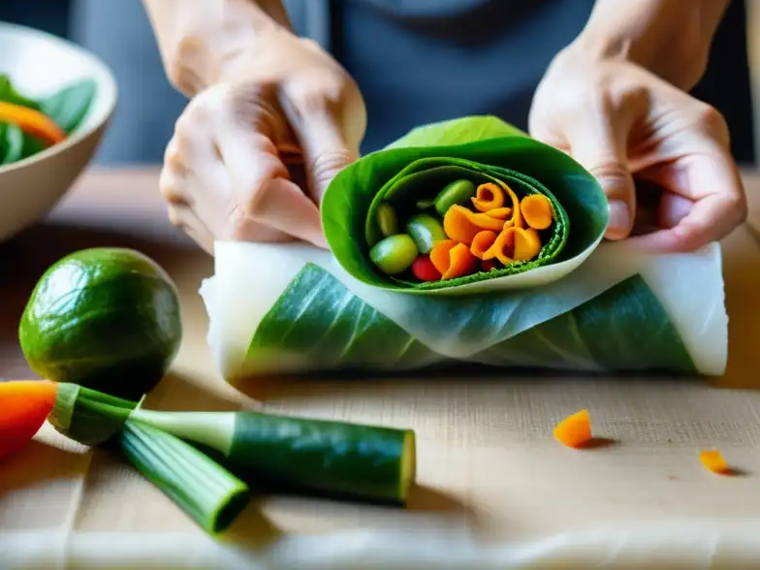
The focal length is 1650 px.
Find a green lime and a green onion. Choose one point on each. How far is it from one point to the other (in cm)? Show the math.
Green lime: pixel (102, 322), depth ≈ 63.4 cm
Green onion: pixel (186, 476), depth ≈ 58.6 cm
Gap in the image plane ≈ 6.6 cm
Depth gap = 63.4 - 58.6 = 4.8 cm
Distance = sqrt(gap in the image plane^2 + depth gap^2) = sqrt(6.6^2 + 4.8^2) = 8.2 cm
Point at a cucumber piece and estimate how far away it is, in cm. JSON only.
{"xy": [326, 456], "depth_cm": 58.8}
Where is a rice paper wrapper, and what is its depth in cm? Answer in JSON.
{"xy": [471, 308], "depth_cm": 66.7}
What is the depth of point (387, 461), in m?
0.587
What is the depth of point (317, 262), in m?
0.679
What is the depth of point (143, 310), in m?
0.644
